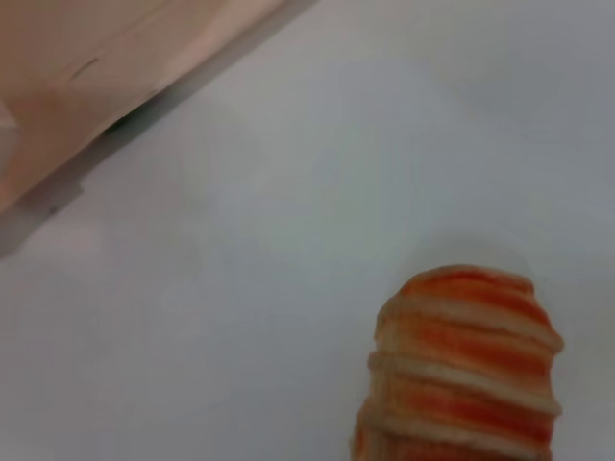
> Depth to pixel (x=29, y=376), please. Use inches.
8.7 in
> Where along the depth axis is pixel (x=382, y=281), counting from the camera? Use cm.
22.6 cm
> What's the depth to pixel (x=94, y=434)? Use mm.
214 mm
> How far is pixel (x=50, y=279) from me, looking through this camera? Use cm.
23.2 cm
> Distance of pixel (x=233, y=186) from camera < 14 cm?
No
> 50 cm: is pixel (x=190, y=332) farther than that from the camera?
No
